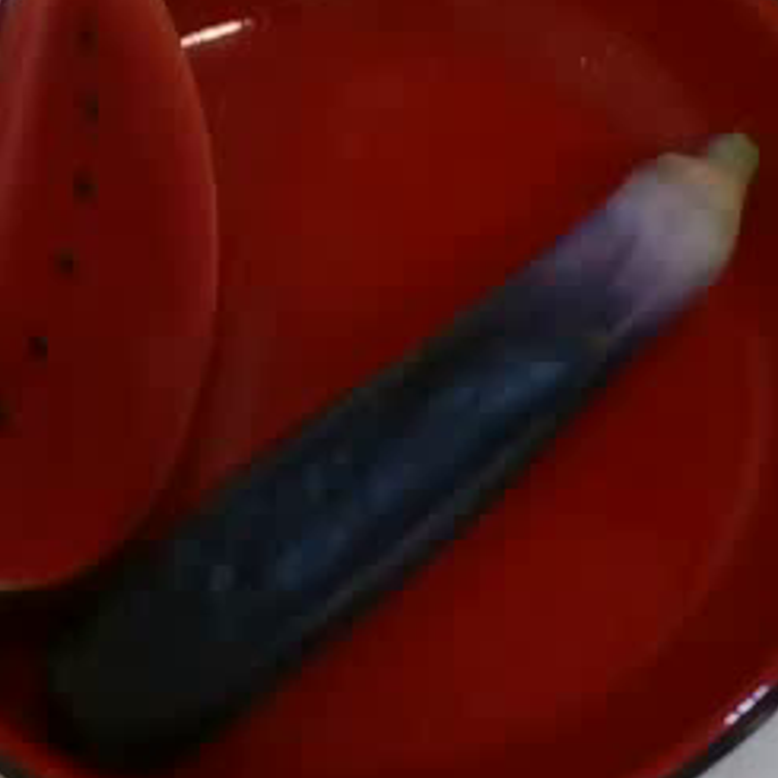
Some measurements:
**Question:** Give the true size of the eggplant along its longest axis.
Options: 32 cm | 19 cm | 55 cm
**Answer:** 19 cm

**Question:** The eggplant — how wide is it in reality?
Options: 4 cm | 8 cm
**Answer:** 4 cm

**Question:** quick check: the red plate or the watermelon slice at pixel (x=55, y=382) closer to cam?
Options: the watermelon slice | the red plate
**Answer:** the watermelon slice

